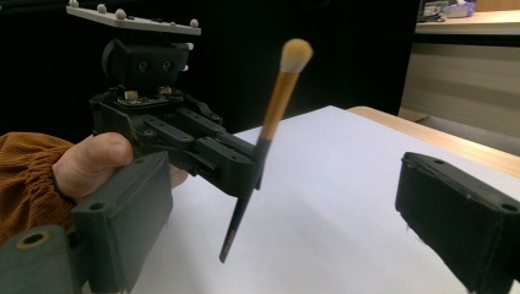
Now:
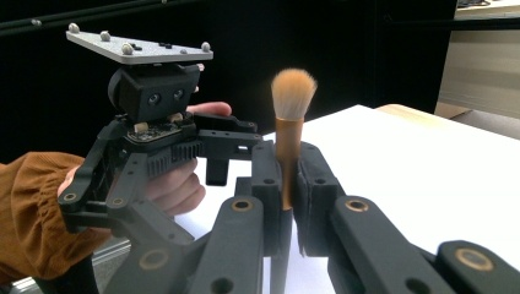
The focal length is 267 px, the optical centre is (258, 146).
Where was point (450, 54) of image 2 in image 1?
[412, 64]
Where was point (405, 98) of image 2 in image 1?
[372, 102]
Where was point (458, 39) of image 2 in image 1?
[418, 51]
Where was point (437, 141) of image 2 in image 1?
[400, 138]
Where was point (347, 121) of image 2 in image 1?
[321, 120]
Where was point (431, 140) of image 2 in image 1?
[395, 137]
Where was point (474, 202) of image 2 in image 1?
hidden
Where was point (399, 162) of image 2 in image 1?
[367, 156]
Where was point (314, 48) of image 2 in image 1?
hidden
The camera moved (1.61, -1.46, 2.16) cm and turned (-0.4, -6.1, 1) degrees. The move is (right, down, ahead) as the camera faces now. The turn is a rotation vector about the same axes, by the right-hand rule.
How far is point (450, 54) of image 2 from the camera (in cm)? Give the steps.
Match in image 1: (412, 64)
Lens distortion: small
Corrected for the turn = (412, 64) rotated by (0.4, 6.1, -1) degrees = (451, 53)
Disparity in x = 451 - 450 = 1 px, too small to triangulate
Depth ≈ 142.5 cm
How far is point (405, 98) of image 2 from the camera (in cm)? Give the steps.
Match in image 1: (372, 102)
Lens distortion: small
Corrected for the turn = (372, 102) rotated by (0.4, 6.1, -1) degrees = (407, 95)
Disparity in y = 95 - 98 = -3 px, too small to triangulate
Depth ≈ 132.9 cm
